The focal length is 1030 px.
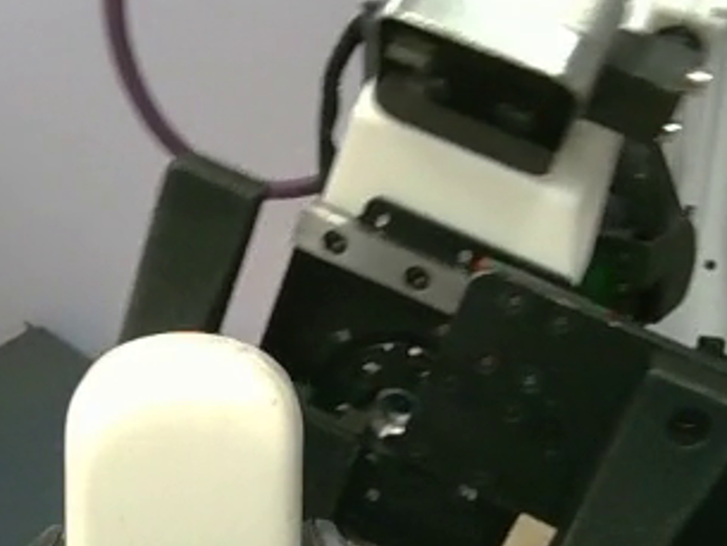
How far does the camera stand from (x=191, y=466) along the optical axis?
113 mm

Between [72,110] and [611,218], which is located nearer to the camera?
[611,218]

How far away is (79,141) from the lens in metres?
0.812

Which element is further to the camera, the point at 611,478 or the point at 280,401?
the point at 611,478

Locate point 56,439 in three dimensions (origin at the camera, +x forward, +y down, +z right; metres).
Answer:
(0.741, 0.125, -0.231)

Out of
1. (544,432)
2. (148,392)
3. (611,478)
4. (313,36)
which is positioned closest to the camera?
(148,392)

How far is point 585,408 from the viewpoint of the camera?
216 mm

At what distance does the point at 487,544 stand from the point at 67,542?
15.3 centimetres

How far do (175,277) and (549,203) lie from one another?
0.080 metres

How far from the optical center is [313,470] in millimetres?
238

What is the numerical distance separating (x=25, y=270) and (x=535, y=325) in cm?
74.2

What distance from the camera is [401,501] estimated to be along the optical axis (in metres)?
0.251

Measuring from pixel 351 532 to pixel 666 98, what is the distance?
128mm

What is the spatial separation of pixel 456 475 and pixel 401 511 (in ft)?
0.097

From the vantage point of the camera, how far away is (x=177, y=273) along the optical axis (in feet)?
0.704

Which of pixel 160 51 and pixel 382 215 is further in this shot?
pixel 160 51

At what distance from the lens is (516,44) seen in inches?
7.51

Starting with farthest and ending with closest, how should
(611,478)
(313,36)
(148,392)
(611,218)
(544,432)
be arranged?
1. (313,36)
2. (611,218)
3. (544,432)
4. (611,478)
5. (148,392)

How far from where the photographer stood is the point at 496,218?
225 mm

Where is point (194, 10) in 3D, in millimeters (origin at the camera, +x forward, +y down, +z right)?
(757, -189, -125)

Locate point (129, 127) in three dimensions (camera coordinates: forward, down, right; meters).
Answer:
(0.804, -0.113, -0.185)

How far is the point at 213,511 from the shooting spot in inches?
4.48

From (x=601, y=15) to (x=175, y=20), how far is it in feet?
2.005
